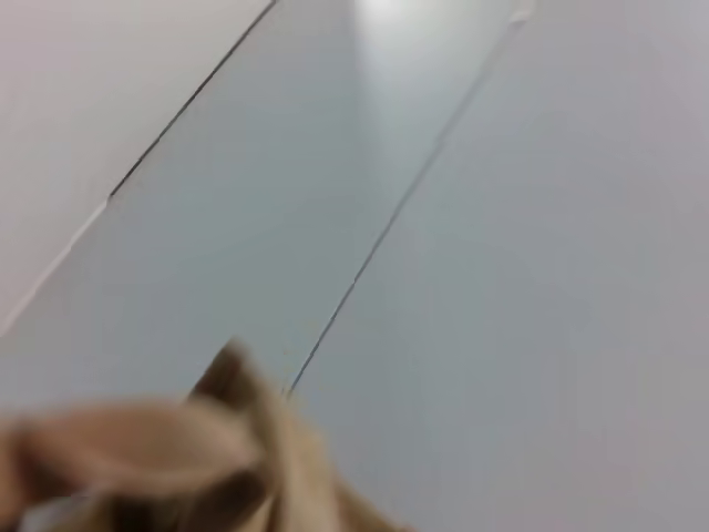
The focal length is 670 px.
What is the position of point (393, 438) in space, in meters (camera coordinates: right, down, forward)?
(0.028, 0.149, 0.588)

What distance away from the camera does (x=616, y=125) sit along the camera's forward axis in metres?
0.698

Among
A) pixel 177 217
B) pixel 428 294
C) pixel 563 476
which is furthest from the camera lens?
pixel 177 217

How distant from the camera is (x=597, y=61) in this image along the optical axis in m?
0.754

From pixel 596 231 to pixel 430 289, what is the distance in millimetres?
167

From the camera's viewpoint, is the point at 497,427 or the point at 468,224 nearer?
the point at 497,427

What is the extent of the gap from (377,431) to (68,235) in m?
0.486

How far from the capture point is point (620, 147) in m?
0.681

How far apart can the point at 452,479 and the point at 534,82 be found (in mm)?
453

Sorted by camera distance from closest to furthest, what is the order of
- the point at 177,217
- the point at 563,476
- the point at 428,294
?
the point at 563,476
the point at 428,294
the point at 177,217

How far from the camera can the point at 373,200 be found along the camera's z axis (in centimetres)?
74.4

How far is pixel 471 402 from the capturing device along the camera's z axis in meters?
0.586

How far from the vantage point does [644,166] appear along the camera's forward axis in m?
0.663

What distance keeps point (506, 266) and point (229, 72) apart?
531 mm

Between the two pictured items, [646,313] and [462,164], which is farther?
[462,164]

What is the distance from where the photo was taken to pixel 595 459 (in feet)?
1.756

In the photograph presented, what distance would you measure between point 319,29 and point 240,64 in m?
0.123

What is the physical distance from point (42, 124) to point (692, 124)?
70.4cm

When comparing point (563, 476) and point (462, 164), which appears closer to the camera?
point (563, 476)

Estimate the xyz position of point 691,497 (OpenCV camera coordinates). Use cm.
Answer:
(24.7, 17.2, 50.7)

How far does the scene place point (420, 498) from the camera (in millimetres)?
554

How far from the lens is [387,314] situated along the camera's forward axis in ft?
2.162

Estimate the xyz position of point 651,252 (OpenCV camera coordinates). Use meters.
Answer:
(0.263, -0.014, 0.613)
